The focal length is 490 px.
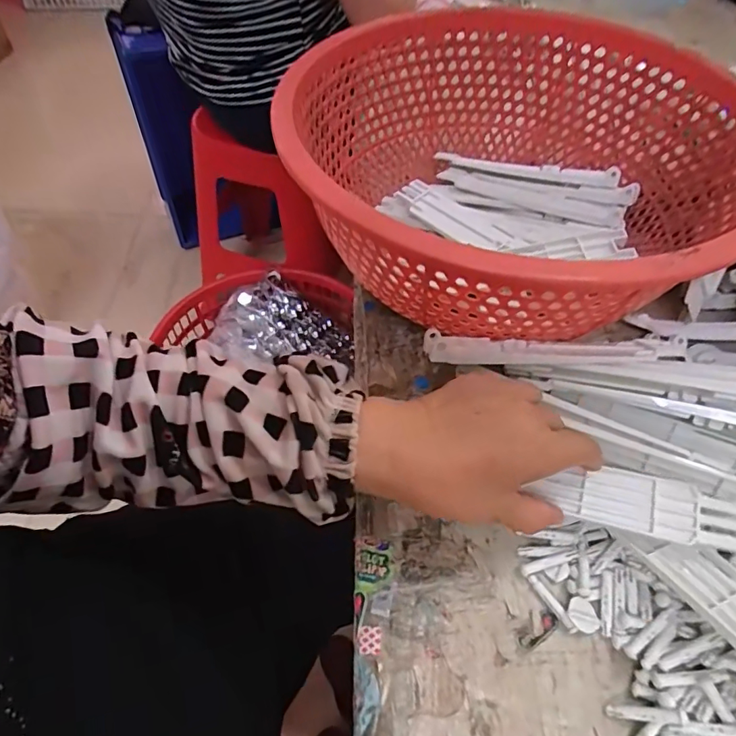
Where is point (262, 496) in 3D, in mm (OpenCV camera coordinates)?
(-60, 74, 268)

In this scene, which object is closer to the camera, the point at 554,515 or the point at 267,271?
the point at 554,515

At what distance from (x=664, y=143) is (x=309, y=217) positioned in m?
0.740

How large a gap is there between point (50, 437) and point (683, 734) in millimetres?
368

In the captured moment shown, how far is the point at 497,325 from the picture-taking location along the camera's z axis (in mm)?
368

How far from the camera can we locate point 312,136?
469 millimetres

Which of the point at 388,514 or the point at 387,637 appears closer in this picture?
the point at 387,637

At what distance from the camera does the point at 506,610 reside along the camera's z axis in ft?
0.996

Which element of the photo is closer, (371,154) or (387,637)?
(387,637)

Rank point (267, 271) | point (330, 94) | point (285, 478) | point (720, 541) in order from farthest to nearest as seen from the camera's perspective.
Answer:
point (267, 271) → point (330, 94) → point (720, 541) → point (285, 478)

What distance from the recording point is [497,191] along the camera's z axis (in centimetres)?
54.4

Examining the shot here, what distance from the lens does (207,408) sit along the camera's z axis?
0.839 ft

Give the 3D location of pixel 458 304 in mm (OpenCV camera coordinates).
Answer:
(62, -42, 351)

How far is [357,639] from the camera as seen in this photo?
0.954ft

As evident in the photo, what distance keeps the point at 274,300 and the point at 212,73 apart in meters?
0.405

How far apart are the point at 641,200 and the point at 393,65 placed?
296mm

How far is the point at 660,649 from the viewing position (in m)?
0.279

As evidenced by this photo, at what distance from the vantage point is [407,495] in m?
0.258

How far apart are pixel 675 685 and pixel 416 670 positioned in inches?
5.67

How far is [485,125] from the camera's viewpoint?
601 millimetres

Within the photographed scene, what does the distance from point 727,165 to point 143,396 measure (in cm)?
49.3

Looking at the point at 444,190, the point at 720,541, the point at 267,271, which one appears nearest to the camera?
the point at 720,541

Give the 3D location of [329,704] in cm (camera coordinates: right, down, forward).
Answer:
(-6.8, 58.2, 79.4)
